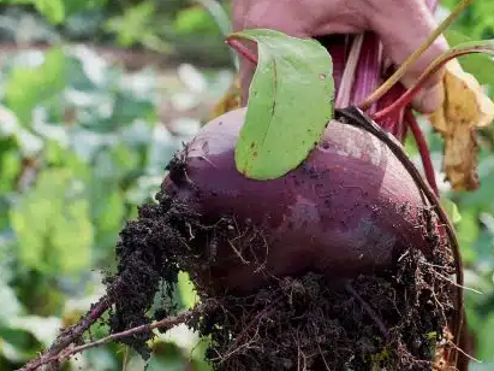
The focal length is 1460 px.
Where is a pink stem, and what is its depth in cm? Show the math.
Pixel: (422, 149)
Edge pixels: (409, 111), (438, 194)
Apparent size = sqrt((438 - 409)^2 + (194 - 111)^2) = 88 px
Real size ≈ 4.8 cm
Distance = focal length * real size / apparent size = 1460 * 4.8 / 88 = 79.6 cm
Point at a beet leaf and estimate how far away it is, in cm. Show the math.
Pixel: (284, 104)
Edge pixels: (268, 178), (297, 39)
Apparent size = sqrt((297 - 268)^2 + (178 - 39)^2) = 142 px
Real size ≈ 6.4 cm
Distance = focal length * real size / apparent size = 1460 * 6.4 / 142 = 65.8 cm
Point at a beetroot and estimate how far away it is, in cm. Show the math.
Pixel: (304, 205)
Edge pixels: (162, 190), (429, 219)
Apparent size = sqrt((429 - 162)^2 + (219 - 190)^2) = 269 px
Real size ≈ 13.0 cm
Distance = focal length * real size / apparent size = 1460 * 13.0 / 269 = 70.6 cm
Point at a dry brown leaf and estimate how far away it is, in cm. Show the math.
Pixel: (462, 125)
Edge pixels: (456, 60), (462, 190)
Apparent size = sqrt((462 - 456)^2 + (190 - 60)^2) = 130 px
Real size ≈ 7.3 cm
Distance = focal length * real size / apparent size = 1460 * 7.3 / 130 = 82.0 cm
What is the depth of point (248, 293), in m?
0.72
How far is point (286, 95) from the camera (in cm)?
65.7
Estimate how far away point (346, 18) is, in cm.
76.1
